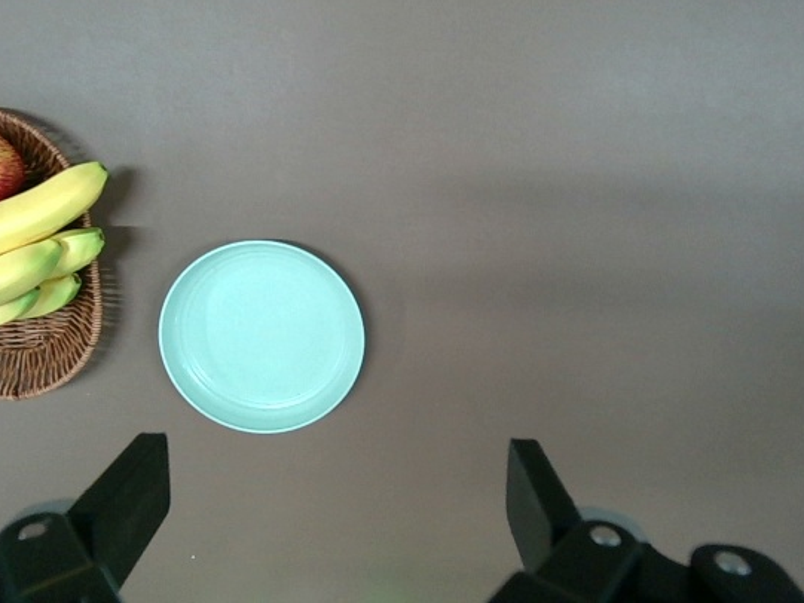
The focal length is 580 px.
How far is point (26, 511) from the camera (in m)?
0.625
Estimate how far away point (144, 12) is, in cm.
51.4
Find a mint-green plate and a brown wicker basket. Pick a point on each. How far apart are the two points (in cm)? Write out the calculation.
Mint-green plate: at (260, 321), depth ≈ 57.5 cm
Brown wicker basket: at (20, 358), depth ≈ 57.2 cm
Gap in the image plane ≈ 24.5 cm
Depth gap = 57.5 − 57.2 = 0.3 cm
Distance = √(gap in the image plane² + depth gap²) = √(24.5² + 0.3²) = 24.5 cm
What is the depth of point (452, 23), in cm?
52.3
